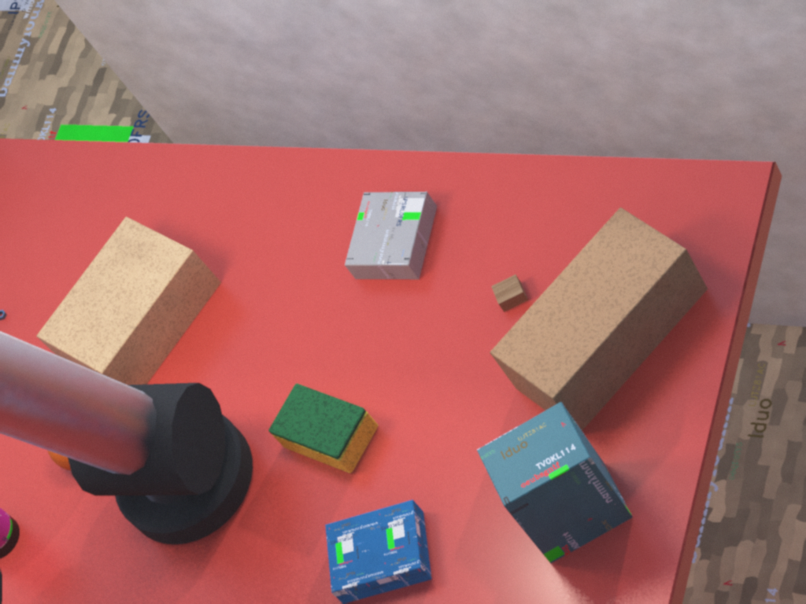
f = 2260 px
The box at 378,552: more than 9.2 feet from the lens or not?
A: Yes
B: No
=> B: No
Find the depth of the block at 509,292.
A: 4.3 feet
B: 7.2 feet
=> B: 7.2 feet
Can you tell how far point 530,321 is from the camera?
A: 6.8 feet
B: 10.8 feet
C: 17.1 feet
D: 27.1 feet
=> A: 6.8 feet
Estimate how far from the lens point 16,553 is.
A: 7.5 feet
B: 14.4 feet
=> A: 7.5 feet
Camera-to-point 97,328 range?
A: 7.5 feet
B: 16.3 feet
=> A: 7.5 feet
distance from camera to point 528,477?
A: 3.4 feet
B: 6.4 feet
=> B: 6.4 feet
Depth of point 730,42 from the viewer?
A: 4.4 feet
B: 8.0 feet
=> B: 8.0 feet
